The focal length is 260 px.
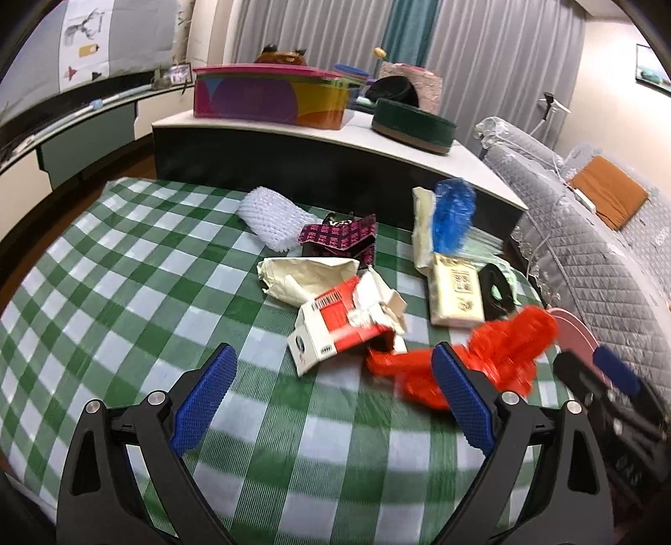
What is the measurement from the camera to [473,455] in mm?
142

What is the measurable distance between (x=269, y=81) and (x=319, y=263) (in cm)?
26.2

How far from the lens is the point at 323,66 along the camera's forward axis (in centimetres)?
154.1

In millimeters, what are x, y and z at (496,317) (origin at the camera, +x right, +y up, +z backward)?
(183, -50, -249)

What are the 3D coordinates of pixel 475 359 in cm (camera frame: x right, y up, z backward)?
(9.7, -6.0, -15.4)

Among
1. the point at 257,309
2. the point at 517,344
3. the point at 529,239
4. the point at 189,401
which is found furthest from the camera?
the point at 529,239

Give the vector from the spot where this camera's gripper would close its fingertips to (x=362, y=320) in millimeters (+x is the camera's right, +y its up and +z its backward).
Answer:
(18, 3, -40)

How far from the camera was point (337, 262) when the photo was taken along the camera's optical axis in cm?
21.5

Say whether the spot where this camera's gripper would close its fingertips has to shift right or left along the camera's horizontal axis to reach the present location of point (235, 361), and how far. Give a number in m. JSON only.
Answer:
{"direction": "left", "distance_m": 0.046}

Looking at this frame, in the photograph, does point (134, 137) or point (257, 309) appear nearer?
point (257, 309)

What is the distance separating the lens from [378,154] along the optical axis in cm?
28.7

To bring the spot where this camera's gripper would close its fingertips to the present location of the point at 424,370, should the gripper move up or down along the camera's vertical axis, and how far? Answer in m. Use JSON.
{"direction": "down", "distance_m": 0.032}

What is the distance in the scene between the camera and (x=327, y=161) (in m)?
0.301

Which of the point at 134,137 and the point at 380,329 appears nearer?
the point at 380,329

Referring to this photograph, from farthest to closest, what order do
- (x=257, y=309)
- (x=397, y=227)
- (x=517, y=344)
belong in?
1. (x=397, y=227)
2. (x=257, y=309)
3. (x=517, y=344)

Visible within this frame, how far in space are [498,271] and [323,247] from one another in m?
0.206

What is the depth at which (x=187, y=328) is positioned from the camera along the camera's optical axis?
0.181 meters

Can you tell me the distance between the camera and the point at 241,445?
0.130 meters

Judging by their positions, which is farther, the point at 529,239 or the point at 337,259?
the point at 529,239

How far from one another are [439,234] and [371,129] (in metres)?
0.226

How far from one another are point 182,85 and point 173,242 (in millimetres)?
1609

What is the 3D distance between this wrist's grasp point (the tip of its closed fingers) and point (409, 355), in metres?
0.063

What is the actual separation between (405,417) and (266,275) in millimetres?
161

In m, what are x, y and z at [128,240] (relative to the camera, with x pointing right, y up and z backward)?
(-0.245, 0.038, -0.231)

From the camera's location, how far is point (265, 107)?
0.961 ft

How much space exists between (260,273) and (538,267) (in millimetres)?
1006

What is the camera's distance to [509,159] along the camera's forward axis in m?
1.062
